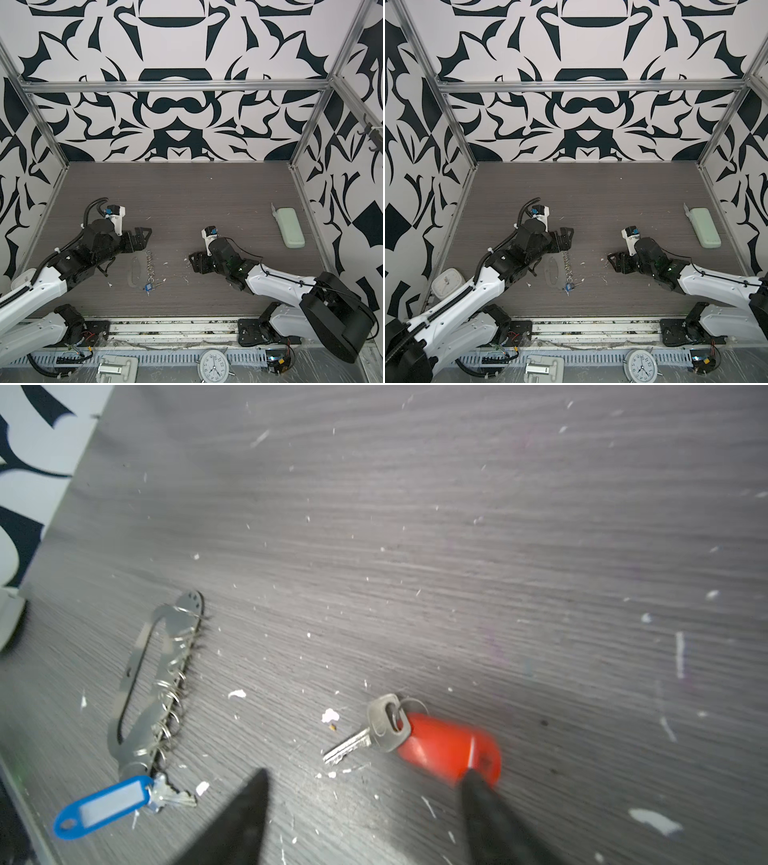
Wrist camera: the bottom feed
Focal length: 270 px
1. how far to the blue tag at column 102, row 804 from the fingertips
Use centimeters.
around 20.1 centimeters
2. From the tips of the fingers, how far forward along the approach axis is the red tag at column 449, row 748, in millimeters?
around 22 millimeters
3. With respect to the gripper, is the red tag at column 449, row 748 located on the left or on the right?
right
